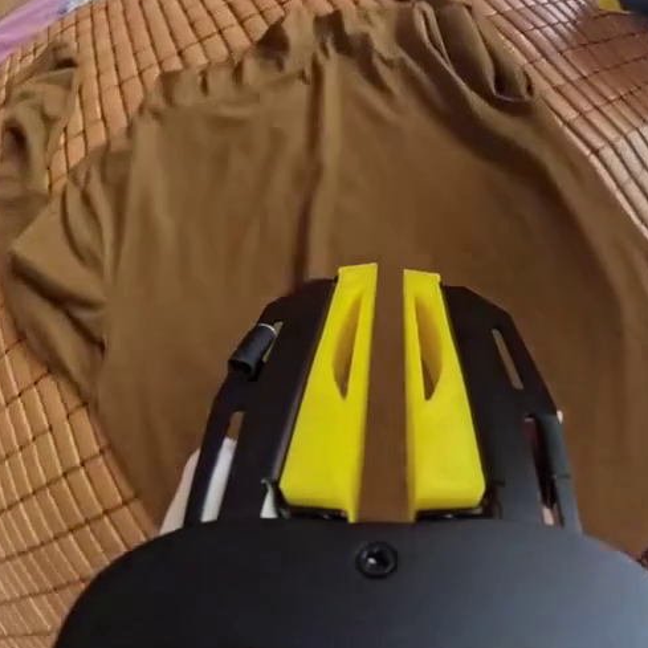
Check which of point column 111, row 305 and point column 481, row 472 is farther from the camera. Point column 111, row 305 sits farther back.
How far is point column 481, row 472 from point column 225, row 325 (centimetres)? That's roughly 26.5cm.
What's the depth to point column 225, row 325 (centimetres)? Roughly 30.5cm from the viewpoint.
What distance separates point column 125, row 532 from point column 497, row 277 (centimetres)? About 39.8cm, straight-line.
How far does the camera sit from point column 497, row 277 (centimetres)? The camera is 28.9cm from point column 497, row 277.
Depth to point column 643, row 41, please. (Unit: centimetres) 33.0cm or so.
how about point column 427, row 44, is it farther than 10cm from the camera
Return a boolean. True
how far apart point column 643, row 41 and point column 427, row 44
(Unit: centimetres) Roughly 42.5cm.
